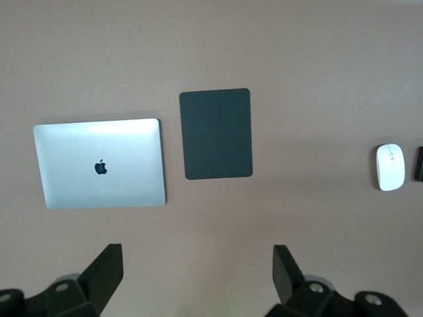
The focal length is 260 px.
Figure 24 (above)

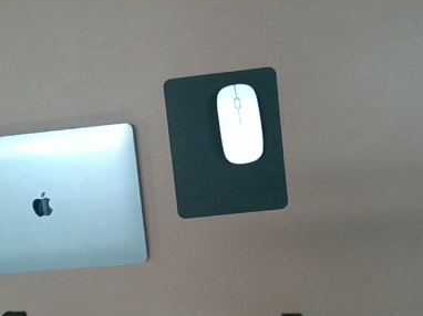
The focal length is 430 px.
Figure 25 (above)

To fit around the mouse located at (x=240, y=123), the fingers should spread 5.8 cm.
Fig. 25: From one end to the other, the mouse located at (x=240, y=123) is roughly 11.5 cm.
